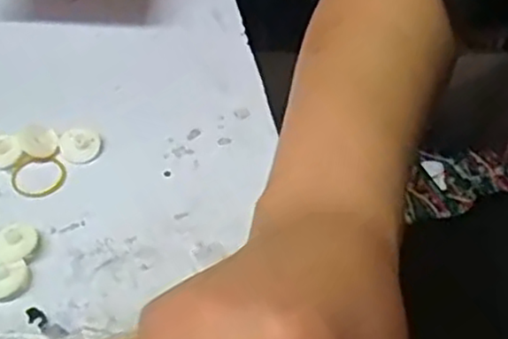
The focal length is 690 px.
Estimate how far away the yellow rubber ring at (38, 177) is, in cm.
38.2
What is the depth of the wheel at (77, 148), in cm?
39.5
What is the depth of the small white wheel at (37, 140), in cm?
39.6
